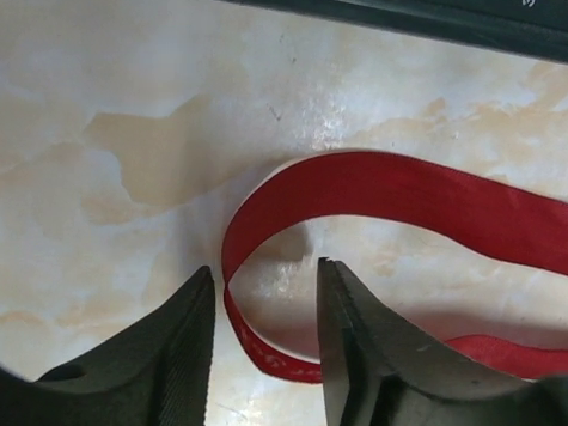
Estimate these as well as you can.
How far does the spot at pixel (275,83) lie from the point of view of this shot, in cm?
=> 13.8 cm.
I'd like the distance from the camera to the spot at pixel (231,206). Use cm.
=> 14.6 cm.
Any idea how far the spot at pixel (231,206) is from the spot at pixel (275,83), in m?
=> 0.036 m.
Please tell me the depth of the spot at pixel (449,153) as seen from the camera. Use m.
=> 0.162 m.
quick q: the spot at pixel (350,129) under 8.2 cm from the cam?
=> Nope.
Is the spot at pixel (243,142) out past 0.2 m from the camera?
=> Nope.
